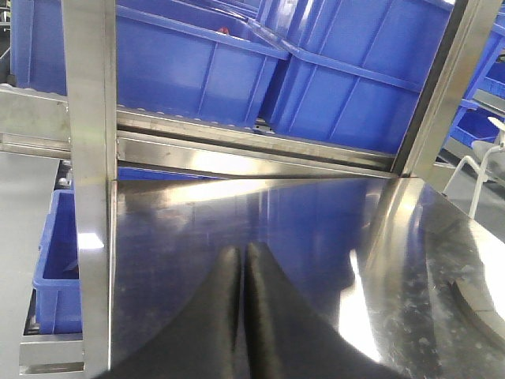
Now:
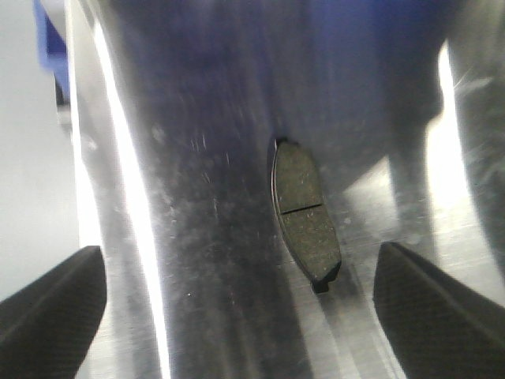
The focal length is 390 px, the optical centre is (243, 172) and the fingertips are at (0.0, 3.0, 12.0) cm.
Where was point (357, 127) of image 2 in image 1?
[286, 289]
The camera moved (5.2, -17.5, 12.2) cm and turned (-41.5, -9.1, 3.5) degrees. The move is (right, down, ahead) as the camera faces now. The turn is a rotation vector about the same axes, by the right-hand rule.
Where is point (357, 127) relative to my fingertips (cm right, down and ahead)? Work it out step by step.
Same point in image 1: (286, 289)
Lens distortion: small
Corrected for the turn = (286, 289) rotated by (41.5, 9.1, -3.5) degrees = (356, -15)
Disparity in y = -15 - 127 = -142 px
Pixels from centre = -15 - 172 = -187 px
Depth = (focal length * move down - pixels from centre * move ahead) / disparity = (390 * (-17.5) - (-187) * 12.2) / (-142) = (-6825 - (-2281.4)) / (-142) = -4543.6 / (-142) = 32.0 cm
Right of the camera = (x - centre x) * depth / focal length = (357 - 243) * 32.0 / 390 = 9.4 cm
Down from the camera = (y - centre y) * depth / focal length = (127 - 172) * 32.0 / 390 = -3.7 cm
From the fingertips = (right, down, depth) - fingertips = (9.4, -3.7, 32.0) - (0.0, 3.0, 12.0) = (9.4, -6.7, 20.0) cm
Between the fingers? no
